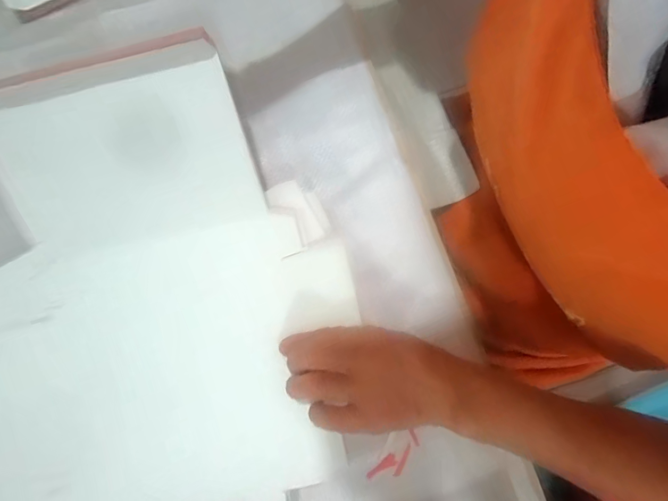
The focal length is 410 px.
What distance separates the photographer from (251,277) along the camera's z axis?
1.132 ft

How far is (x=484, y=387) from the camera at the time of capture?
27.5 centimetres

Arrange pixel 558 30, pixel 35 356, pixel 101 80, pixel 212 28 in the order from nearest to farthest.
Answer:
pixel 558 30
pixel 101 80
pixel 35 356
pixel 212 28

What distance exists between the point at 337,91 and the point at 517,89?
0.213m

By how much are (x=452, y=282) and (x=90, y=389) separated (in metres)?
0.313

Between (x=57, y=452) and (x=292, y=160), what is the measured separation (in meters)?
0.305

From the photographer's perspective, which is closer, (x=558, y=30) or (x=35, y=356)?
(x=558, y=30)

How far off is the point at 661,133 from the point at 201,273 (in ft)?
1.034

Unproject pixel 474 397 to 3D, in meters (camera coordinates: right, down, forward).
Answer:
(0.094, 0.099, 0.269)

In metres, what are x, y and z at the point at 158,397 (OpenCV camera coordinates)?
(-0.139, 0.117, 0.332)

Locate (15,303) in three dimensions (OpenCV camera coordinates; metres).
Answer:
(-0.263, 0.044, 0.351)

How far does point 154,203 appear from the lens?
342 millimetres

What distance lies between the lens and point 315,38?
411 millimetres

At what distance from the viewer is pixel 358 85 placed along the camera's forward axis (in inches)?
15.66

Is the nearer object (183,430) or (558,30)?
(558,30)

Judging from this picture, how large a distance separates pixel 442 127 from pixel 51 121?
0.335m

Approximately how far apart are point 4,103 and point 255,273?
8.40 inches

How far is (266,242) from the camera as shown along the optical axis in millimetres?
343

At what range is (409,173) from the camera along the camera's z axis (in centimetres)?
38.4

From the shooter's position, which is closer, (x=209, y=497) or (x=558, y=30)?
(x=558, y=30)

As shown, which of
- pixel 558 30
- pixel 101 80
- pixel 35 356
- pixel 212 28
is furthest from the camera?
pixel 212 28

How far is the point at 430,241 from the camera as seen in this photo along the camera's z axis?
371mm

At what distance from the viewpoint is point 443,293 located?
1.183 ft
